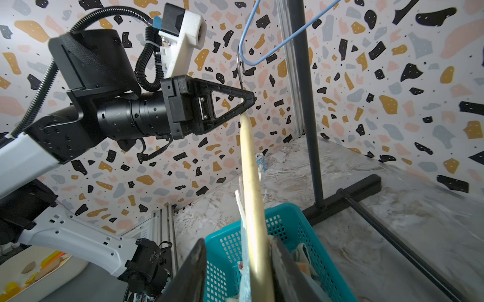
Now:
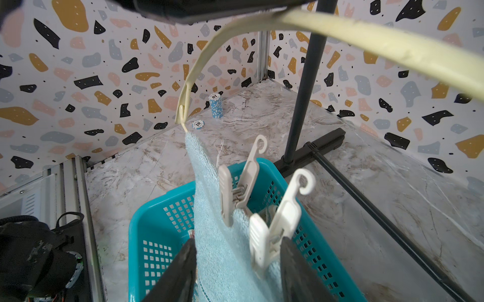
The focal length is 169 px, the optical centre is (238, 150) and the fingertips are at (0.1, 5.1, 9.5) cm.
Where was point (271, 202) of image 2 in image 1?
[303, 242]
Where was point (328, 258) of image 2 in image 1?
[341, 287]
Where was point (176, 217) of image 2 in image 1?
[228, 248]
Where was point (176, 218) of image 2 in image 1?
[228, 249]
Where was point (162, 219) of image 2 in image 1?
[219, 248]
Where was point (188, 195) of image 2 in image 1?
[235, 231]
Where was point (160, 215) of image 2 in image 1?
[217, 244]
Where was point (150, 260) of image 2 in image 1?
[210, 279]
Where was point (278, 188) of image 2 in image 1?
[304, 228]
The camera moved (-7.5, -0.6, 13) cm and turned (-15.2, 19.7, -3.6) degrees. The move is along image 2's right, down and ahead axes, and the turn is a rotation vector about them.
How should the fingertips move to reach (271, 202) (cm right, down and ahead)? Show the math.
Match in image 1: (303, 242)
Lens distortion: small
Corrected for the turn = (303, 242) rotated by (15.2, -19.7, 3.6) degrees = (235, 188)
Parallax in x = 235 - 271 = -36 px
Pixels from centre = 235 - 238 = -3 px
Depth = (focal length · move right - pixels from centre · move ahead) / parallax = (169 · (-7.5) - (-3) · 13) / (-36) = (-1267.5 - (-39)) / (-36) = -1228.5 / (-36) = 34.1 cm
Right of the camera ≈ 6.7 cm
Down from the camera ≈ 10.0 cm
From the fingertips = (right, down, depth) - fingertips = (6.7, 10.0, 34.1) - (0.1, 5.1, 9.5) = (6.6, 4.9, 24.6) cm
Between the fingers? no
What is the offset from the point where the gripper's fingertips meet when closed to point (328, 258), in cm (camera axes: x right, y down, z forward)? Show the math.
Match in image 1: (341, 287)
Lens distortion: small
Corrected for the turn = (341, 287) rotated by (15.2, -19.7, 3.6) degrees = (259, 217)
Parallax in x = 259 - 328 = -69 px
Pixels from centre = 259 - 238 = 21 px
Depth = (focal length · move right - pixels from centre · move ahead) / parallax = (169 · (-7.5) - 21 · 13) / (-69) = (-1267.5 - 273) / (-69) = -1540.5 / (-69) = 22.3 cm
Right of the camera ≈ 11.9 cm
Down from the camera ≈ 13.4 cm
From the fingertips = (right, down, depth) - fingertips = (11.9, 13.4, 22.3) - (0.1, 5.1, 9.5) = (11.8, 8.3, 12.8) cm
Between the fingers? no
